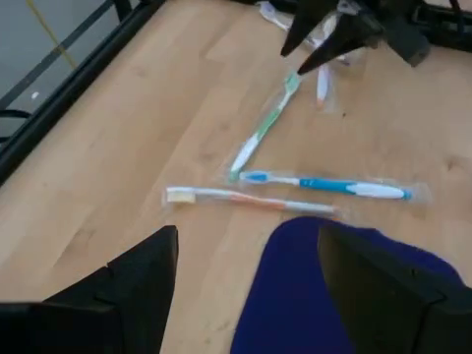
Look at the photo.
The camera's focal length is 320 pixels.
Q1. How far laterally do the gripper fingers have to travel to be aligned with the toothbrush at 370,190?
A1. Right 0.152 m.

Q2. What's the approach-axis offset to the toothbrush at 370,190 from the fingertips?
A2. 0.217 m.

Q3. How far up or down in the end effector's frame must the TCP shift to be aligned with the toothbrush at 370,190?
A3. Down 0.070 m.

